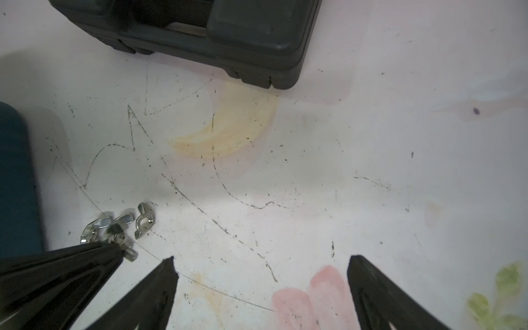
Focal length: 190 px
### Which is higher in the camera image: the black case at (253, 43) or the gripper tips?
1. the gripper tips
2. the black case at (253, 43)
2.

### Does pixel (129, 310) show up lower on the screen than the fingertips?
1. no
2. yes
2.

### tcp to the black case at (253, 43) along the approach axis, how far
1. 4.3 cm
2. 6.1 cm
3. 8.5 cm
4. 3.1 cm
3.

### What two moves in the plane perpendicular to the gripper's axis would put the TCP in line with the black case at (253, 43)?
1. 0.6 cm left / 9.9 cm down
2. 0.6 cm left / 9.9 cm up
2.

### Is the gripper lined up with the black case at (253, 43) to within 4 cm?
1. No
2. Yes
1.

